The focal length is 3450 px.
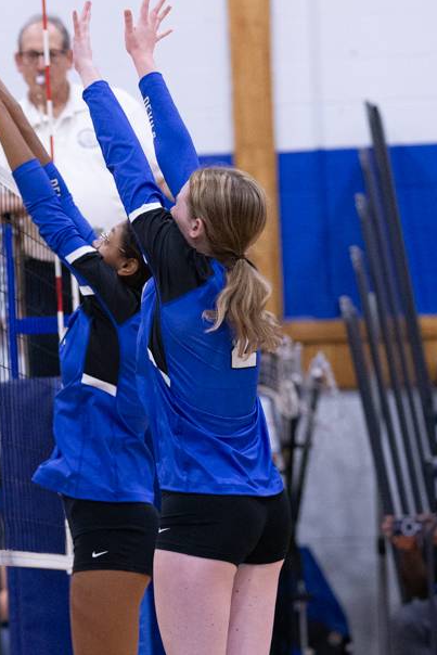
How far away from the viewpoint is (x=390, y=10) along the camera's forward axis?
19.7m

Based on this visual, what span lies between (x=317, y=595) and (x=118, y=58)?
11.9 feet

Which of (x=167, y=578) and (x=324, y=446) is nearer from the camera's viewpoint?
(x=167, y=578)

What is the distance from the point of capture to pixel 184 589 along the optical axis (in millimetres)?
7910

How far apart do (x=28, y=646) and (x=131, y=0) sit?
8397 millimetres

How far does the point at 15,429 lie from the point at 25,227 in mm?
696

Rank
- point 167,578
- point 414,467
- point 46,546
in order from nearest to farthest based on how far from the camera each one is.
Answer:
point 167,578
point 46,546
point 414,467

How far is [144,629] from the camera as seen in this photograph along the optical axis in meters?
11.6

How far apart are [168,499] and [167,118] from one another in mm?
907

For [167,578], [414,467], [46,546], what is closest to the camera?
[167,578]

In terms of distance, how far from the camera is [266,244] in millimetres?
19163

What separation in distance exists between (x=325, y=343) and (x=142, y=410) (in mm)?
9912

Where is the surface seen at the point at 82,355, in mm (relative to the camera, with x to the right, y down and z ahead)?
(-363, 74, 9246)

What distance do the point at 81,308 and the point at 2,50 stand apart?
1081 centimetres

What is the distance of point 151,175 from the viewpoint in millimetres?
8181

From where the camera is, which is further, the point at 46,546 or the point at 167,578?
the point at 46,546

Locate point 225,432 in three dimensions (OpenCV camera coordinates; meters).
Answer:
(0.02, 0.24, 8.07)

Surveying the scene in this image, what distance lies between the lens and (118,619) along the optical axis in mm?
9185

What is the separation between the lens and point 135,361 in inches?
364

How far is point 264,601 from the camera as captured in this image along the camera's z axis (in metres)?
8.30

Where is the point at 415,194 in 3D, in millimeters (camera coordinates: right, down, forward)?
(1120, -753, 19621)

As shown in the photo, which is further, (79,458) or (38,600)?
(38,600)

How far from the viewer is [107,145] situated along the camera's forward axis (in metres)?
8.19
